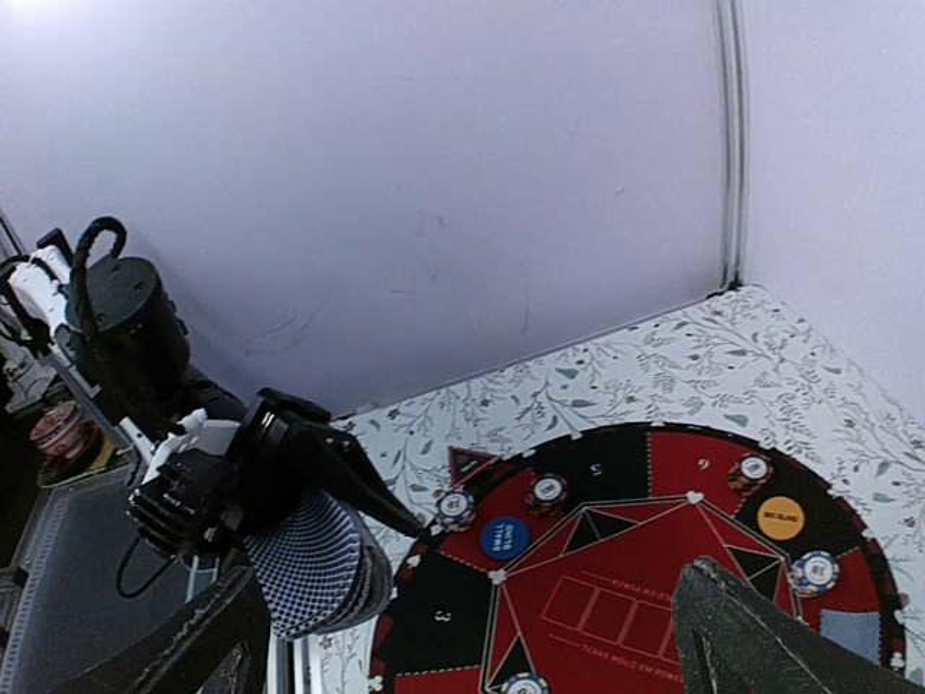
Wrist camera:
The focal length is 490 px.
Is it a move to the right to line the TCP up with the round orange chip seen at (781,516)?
Yes.

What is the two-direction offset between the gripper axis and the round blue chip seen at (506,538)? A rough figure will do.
Right by 2 inches, down by 11 inches.

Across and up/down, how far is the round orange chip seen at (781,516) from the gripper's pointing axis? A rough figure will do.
Right by 12 inches, down by 9 inches.

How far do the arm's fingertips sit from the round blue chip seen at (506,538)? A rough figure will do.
Approx. 15 inches.

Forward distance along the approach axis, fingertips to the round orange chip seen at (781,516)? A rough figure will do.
Approx. 8 inches.

